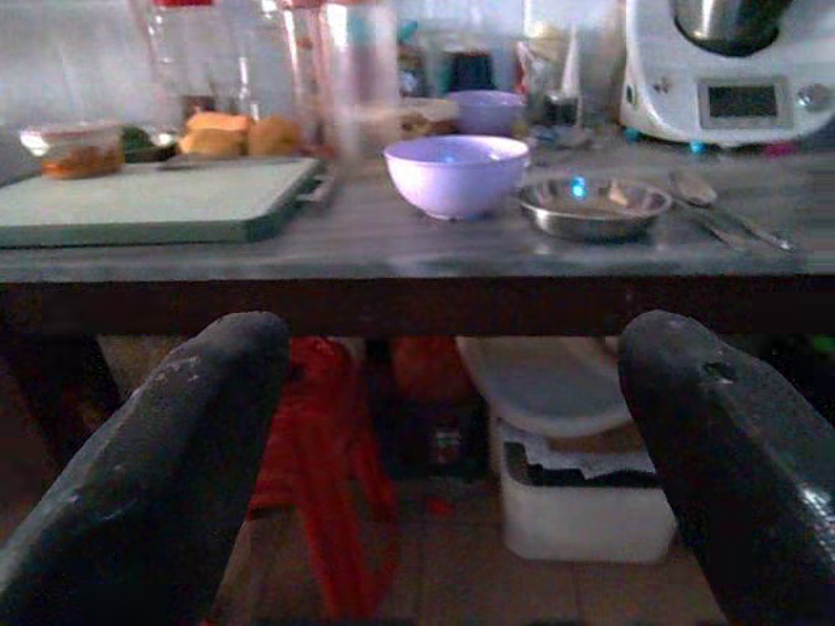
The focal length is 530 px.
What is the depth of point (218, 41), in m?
0.866
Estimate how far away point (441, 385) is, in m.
1.003
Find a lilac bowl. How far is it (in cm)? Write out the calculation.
Pixel: (455, 175)
Edges: (390, 177), (523, 177)
Size in the image = 523 - 390 = 133 px
Actual size: about 12.2 cm
Depth = focal length * actual size / size in the image = 530 * 12.2 / 133 = 48.6 cm
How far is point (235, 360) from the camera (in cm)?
7.8
